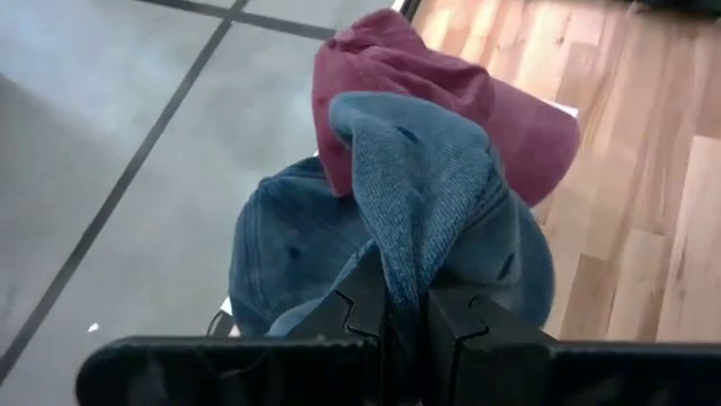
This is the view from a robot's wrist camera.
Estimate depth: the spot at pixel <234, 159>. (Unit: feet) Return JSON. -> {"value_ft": 5.2}
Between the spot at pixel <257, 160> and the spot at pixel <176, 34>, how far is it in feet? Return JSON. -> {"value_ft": 3.3}
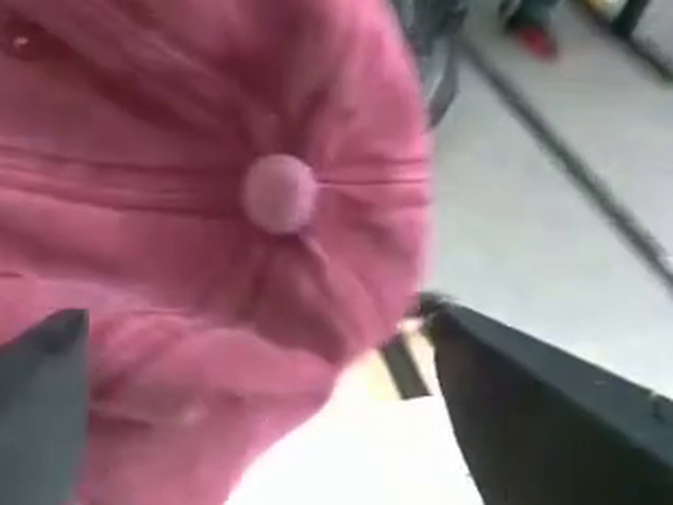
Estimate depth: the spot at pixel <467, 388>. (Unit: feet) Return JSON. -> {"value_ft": 0.3}
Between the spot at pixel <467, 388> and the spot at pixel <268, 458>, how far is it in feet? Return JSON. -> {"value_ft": 0.9}
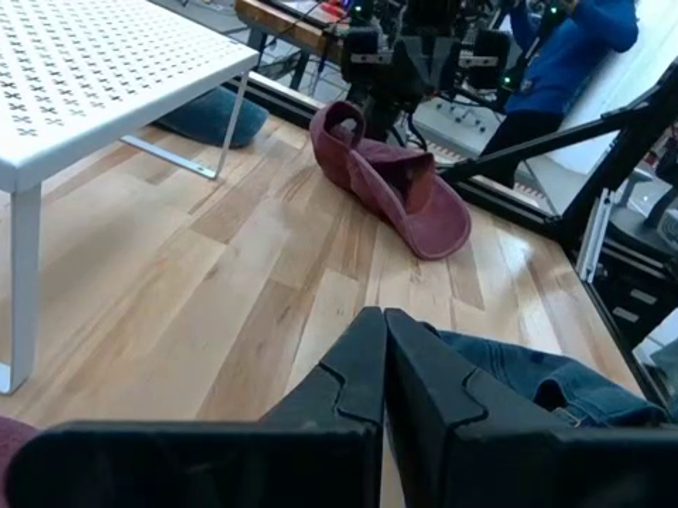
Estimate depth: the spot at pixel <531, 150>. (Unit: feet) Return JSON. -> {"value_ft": 2.3}
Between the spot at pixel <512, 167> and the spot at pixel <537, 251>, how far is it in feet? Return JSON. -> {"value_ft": 0.5}
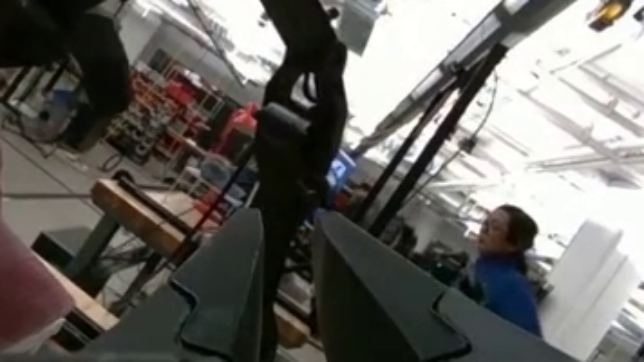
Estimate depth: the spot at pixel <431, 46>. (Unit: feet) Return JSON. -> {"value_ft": 14.8}
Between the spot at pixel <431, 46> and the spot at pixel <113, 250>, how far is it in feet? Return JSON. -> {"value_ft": 10.6}
